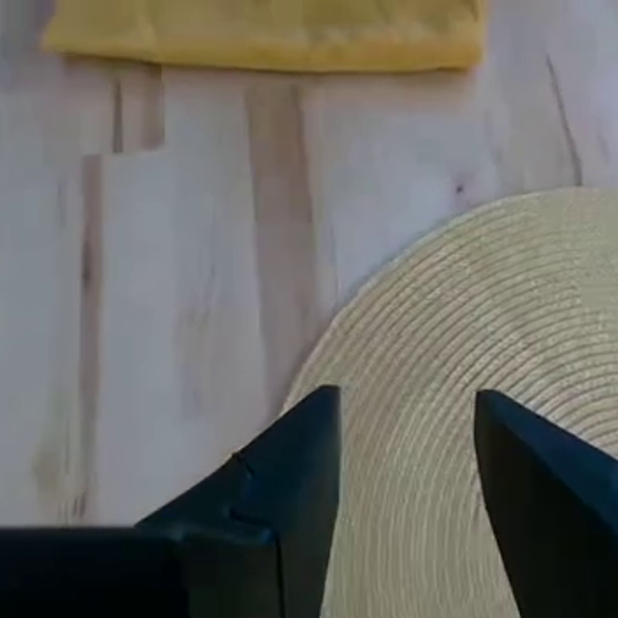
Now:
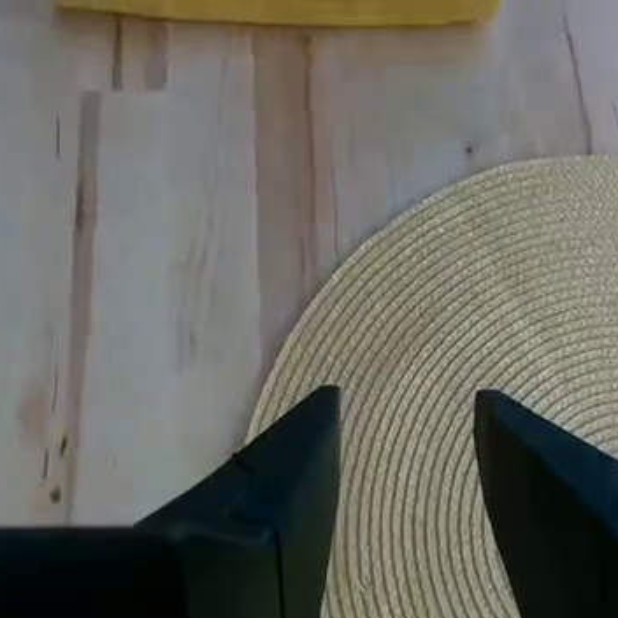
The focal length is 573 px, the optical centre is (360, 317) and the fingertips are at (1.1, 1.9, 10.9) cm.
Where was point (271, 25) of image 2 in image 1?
[261, 71]
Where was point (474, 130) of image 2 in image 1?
[465, 169]
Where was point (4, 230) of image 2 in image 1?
[15, 294]
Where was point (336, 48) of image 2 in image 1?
[325, 91]
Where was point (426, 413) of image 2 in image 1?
[433, 453]
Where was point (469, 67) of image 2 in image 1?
[456, 108]
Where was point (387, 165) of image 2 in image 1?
[381, 211]
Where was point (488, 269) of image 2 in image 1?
[487, 303]
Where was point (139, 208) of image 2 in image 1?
[143, 264]
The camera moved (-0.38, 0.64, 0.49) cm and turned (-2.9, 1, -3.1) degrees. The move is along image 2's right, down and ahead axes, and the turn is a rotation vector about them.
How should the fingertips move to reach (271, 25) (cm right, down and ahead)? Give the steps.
In image 1: (261, 71)
Lens distortion: small, but the shift is too small to rely on once the turn is undone
Estimated depth ≈ 30.0 cm
Right of the camera = (x - centre x) * depth / focal length = (271 - 360) * 30.0 / 573 = -4.7 cm
Down from the camera = (y - centre y) * depth / focal length = (25 - 317) * 30.0 / 573 = -15.3 cm
From the fingertips = (right, down, depth) - fingertips = (-4.7, -15.3, 30.0) - (1.1, 1.9, 10.9) = (-5.8, -17.2, 19.1) cm
Is that point where the fingertips would close? no
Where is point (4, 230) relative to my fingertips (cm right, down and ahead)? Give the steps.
In image 1: (15, 294)
Lens distortion: small
Without the rotation = (15, 294) rotated by (2.9, -1, 3.1) degrees = (2, 245)
Shift in y = 245 - 230 = 15 px
Pixels from centre = 245 - 317 = -72 px
Depth = (focal length * move down - pixels from centre * move ahead) / shift = (573 * 0.64 - (-72) * 0.49) / 15 = (366.72 - (-35.28)) / 15 = 402 / 15 = 26.8 cm
Right of the camera ≈ -16.8 cm
Down from the camera ≈ -4.1 cm
From the fingertips = (right, down, depth) - fingertips = (-16.8, -4.1, 26.8) - (1.1, 1.9, 10.9) = (-17.9, -6.0, 15.9) cm
Is that point where the fingertips would close? no
